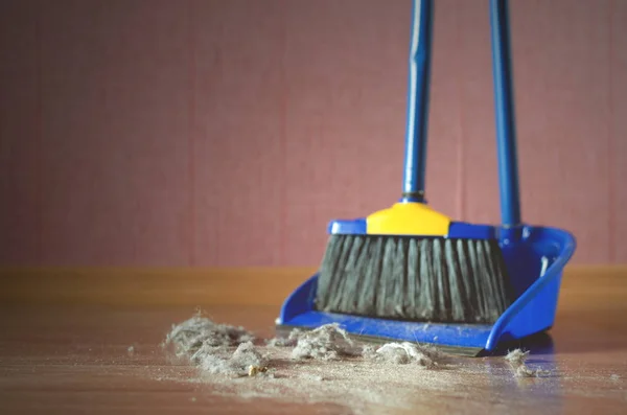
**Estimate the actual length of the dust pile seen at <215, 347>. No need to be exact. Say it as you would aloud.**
Twelve centimetres

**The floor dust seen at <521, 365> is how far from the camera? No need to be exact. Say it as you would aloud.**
One hundred centimetres

